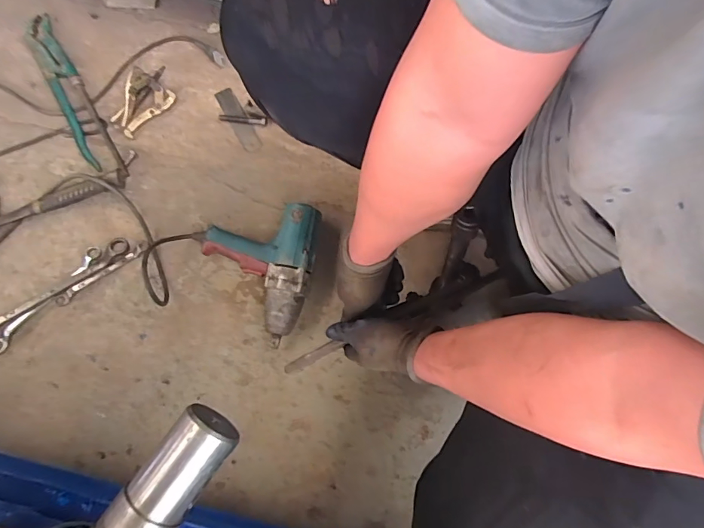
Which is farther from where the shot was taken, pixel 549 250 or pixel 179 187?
pixel 179 187

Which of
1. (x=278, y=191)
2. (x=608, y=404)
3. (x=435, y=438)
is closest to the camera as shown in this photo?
(x=608, y=404)

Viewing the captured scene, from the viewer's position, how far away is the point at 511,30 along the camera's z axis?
22.9 cm

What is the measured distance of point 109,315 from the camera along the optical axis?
31.24 inches

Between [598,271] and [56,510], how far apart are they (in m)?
0.655

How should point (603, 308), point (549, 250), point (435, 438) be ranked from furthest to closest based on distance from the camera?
point (435, 438)
point (549, 250)
point (603, 308)

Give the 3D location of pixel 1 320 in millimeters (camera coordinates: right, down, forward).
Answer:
(-617, 102, 768)

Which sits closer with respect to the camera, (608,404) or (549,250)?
(608,404)

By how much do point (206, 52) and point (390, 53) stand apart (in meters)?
0.671

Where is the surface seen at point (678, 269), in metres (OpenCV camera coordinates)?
(0.193, 0.004, 0.251)

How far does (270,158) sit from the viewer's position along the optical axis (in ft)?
2.773

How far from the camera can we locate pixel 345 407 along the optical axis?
2.466 feet

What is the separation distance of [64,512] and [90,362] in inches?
12.10

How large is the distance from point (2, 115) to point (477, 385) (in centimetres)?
103.9

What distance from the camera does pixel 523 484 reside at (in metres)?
0.382

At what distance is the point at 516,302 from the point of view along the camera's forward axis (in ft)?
1.387

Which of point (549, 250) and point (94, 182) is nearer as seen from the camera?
point (549, 250)

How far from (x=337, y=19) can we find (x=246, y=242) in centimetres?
48.0

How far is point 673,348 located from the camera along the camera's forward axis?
268 millimetres

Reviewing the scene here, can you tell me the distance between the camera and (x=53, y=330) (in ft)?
2.590

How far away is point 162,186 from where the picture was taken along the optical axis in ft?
2.811

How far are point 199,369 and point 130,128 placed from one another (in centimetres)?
49.2

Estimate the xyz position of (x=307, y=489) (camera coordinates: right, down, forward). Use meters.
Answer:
(-0.074, 0.383, 0.721)
